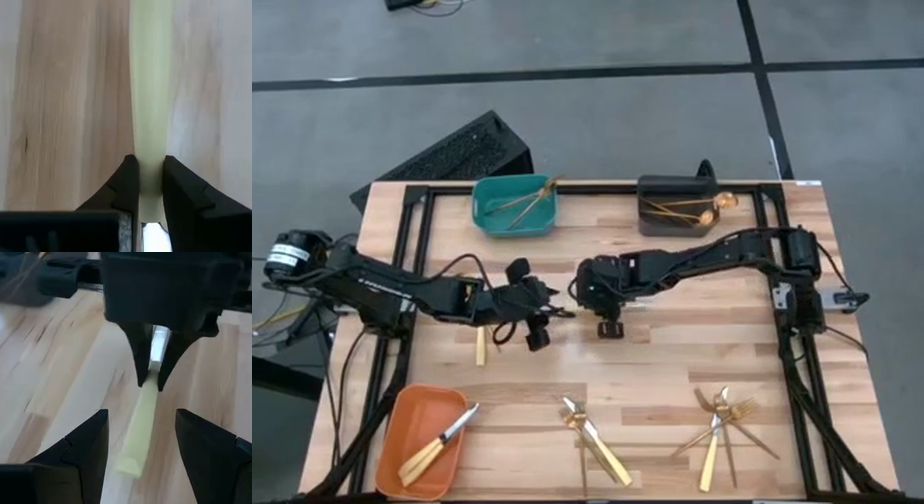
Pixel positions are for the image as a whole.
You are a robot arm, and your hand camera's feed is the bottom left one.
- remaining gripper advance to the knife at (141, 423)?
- 4.7 cm
